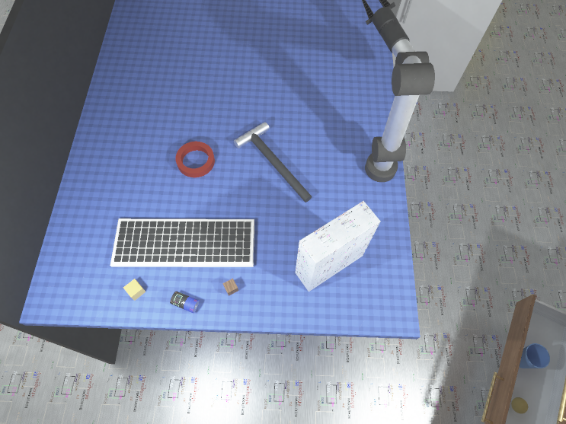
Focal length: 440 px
the depth at the hammer at (272, 157)?
A. 235.0 cm
B. 124.8 cm
C. 442.6 cm
=> B
What's the z-distance of the box at (335, 245) from the camera?
A. 201.4 cm
B. 92.6 cm
=> B
Which sits further from the lens, the battery at (184, 301) or the spot at (348, 370)?
A. the spot at (348, 370)
B. the battery at (184, 301)
=> A
If I'm looking through this camera, how far away is the keyboard at (183, 243)?
A. 114.4 cm
B. 207.1 cm
=> A
What's the as-the-crow-flies distance from the battery at (184, 301) to the keyboard at (183, 243)?
A. 16.0 cm
B. 8.3 cm
C. 30.8 cm
=> A
I'd like to know how much farther the spot at (382, 79) is than the spot at (143, 253) from where the camera is.
A. 28.7 cm
B. 47.9 cm
=> A
Need to know if the spot at (172, 301) is further from the camera than the spot at (23, 349).
A. No
B. Yes
=> A
